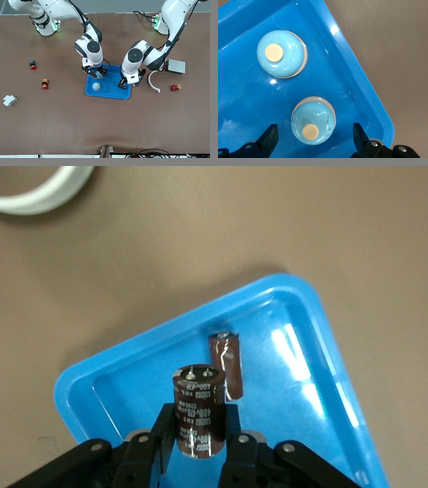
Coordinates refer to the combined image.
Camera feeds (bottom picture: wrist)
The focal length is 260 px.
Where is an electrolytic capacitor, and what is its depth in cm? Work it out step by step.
Pixel: (196, 412)
Endpoints: (198, 364), (200, 458)
Span in the image = √((200 − 198)² + (458 − 364)²) = 94 px
Physical span ≈ 5.2 cm
Depth = focal length × physical span ÷ span in the image = 260 × 5.2 ÷ 94 = 14.4 cm
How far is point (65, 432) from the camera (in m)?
0.284
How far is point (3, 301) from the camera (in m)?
0.256
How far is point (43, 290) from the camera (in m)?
0.253
